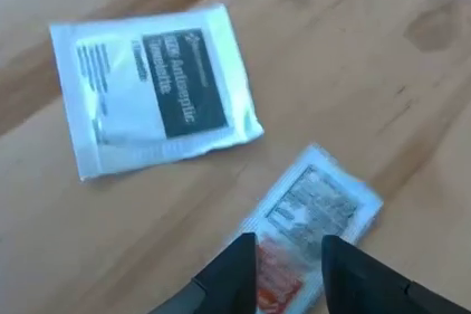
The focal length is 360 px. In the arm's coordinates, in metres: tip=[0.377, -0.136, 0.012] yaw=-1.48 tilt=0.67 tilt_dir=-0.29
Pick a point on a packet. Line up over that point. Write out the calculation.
Packet: pixel (306, 237)
Where the gripper would land: (283, 255)
Error right in the image: about 0.009 m
Error up in the image: about 0.006 m
Image right, in the arm's axes = (cos(yaw), sin(yaw)) = (cos(-1.48), sin(-1.48)) = (0.091, -0.996)
Image up, in the arm's axes = (-sin(yaw), cos(yaw)) = (0.996, 0.091)
Move = error right * image right + error up * image up = 0.009 * (0.091, -0.996) + 0.006 * (0.996, 0.091) = (0.007, -0.008) m
New position = tip + move = (0.377, -0.136) + (0.007, -0.008) = (0.384, -0.144) m
Distance to move = sqrt(0.007^2 + (-0.008)^2) = 0.011 m
Already lined up (within 0.02 m)? 0.011 < 0.02, so yes
